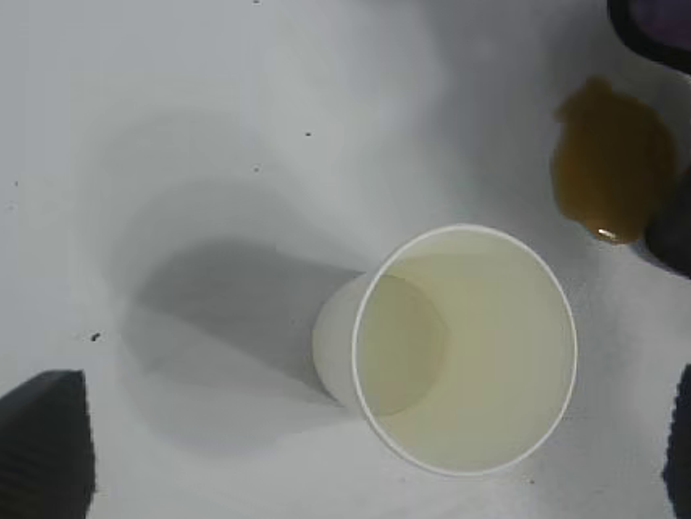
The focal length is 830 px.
Let me know the depth of the surface at <541, 159>. Answer in centimetres. Tell me briefly.

33.2 cm, roughly.

Does the camera see the surface at <593, 139> from a shorter distance than the surface at <197, 414>?

Nope

Find the distance between the surface at <296, 5> and the camera. Answer in centimetres. Tell me briefly.

It's about 30.4 cm away.

